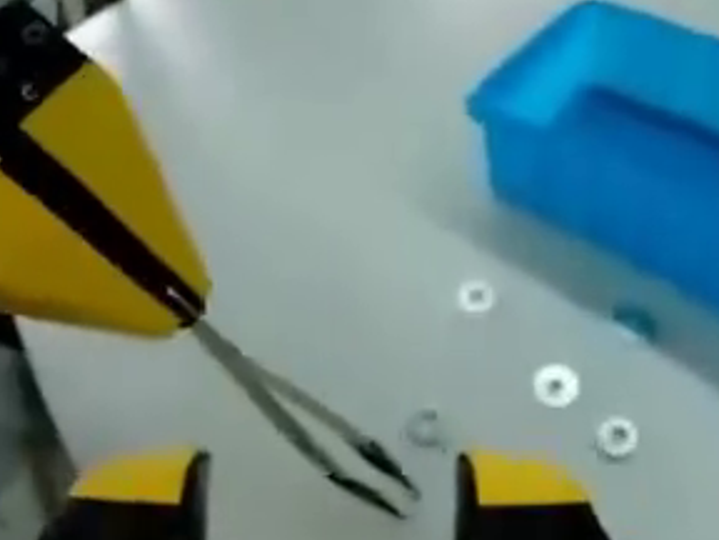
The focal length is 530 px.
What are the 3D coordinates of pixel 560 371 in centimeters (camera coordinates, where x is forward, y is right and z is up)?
(19.1, 7.6, -4.0)

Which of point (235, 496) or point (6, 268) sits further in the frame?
point (235, 496)

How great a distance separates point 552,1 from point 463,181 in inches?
8.34

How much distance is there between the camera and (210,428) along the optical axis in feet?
0.683

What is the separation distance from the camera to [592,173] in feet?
0.625

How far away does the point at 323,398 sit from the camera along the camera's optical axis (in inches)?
8.16

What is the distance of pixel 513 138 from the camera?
0.685ft

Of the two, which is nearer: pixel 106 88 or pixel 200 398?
pixel 106 88

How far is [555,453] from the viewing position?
0.567 feet

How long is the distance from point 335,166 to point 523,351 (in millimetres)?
150

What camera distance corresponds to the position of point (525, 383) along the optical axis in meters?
0.192

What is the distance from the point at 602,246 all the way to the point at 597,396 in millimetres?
67

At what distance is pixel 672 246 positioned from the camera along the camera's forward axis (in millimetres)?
183

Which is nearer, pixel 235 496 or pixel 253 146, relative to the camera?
pixel 235 496

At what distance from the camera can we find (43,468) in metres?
0.212

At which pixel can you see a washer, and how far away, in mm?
(428, 426), 191 mm

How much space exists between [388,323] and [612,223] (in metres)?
0.102

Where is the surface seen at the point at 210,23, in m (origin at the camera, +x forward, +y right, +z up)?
(0.470, -0.147, 0.241)
